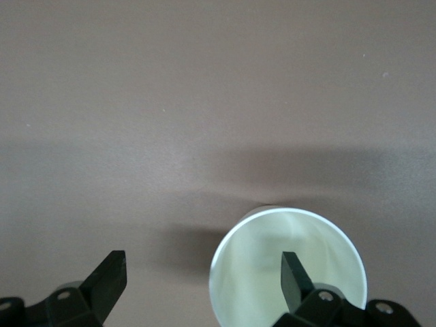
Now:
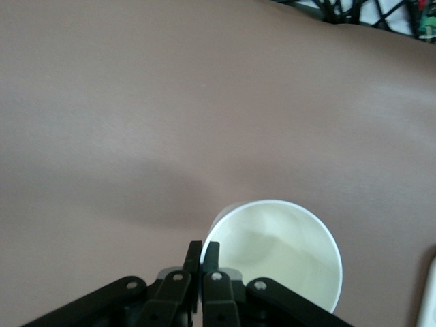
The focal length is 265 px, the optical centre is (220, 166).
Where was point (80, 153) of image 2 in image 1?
[225, 206]
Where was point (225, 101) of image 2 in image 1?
[422, 90]
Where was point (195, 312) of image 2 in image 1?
on the gripper
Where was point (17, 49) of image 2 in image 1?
[121, 84]
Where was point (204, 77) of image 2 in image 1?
[382, 63]
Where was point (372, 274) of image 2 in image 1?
out of view
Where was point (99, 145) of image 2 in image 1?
[250, 190]
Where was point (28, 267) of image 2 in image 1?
out of view
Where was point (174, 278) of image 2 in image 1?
on the gripper
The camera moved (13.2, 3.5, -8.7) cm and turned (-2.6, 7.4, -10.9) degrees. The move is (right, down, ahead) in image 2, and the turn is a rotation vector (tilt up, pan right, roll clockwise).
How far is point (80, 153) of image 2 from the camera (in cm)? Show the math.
In image 1: (225, 206)
Lens distortion: small
Without the rotation = (225, 206) rotated by (2.6, -7.4, 10.9) degrees = (184, 191)
Shift in x = 184 - 80 = 104 px
Pixels from centre = 184 - 220 = -36 px
Depth = (focal length * move right - pixels from centre * move ahead) / shift = (265 * 13.2 - (-36) * (-8.7)) / 104 = (3498 - 313.2) / 104 = 3184.8 / 104 = 30.6 cm
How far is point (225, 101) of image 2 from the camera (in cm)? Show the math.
In image 1: (422, 90)
Lens distortion: small
Without the rotation = (422, 90) rotated by (2.6, -7.4, 10.9) degrees = (385, 118)
Shift in x = 385 - 225 = 160 px
Pixels from centre = 385 - 220 = 165 px
Depth = (focal length * move right - pixels from centre * move ahead) / shift = (265 * 13.2 - 165 * (-8.7)) / 160 = (3498 - (-1435.5)) / 160 = 4933.5 / 160 = 30.8 cm
